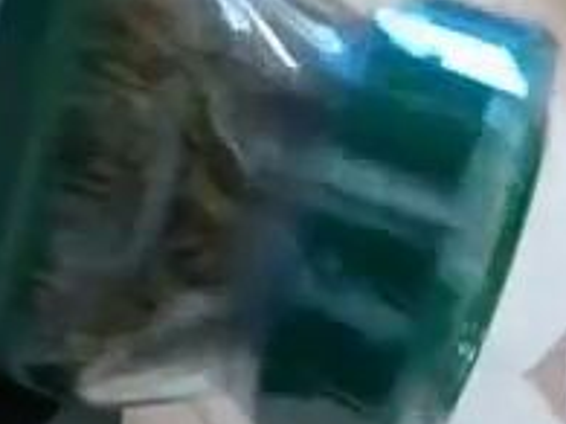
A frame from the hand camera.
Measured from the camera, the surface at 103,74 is 7.2 cm away.
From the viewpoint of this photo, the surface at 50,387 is 7.8 cm away.
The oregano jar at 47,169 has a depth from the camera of 7.3 cm.
